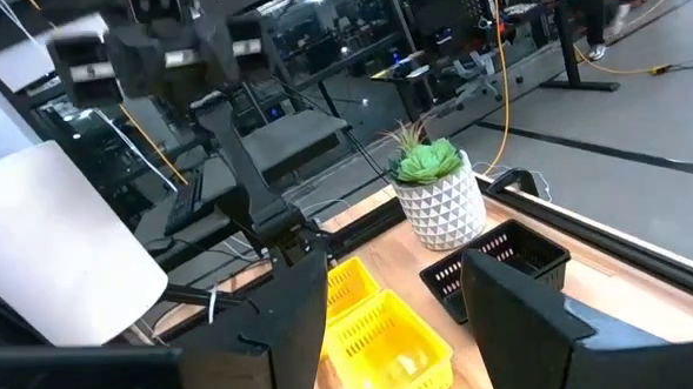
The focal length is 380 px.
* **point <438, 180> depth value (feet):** 2
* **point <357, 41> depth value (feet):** 12
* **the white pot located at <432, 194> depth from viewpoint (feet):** 2
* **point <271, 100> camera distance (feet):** 11
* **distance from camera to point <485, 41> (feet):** 8
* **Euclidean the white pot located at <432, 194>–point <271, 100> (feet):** 10
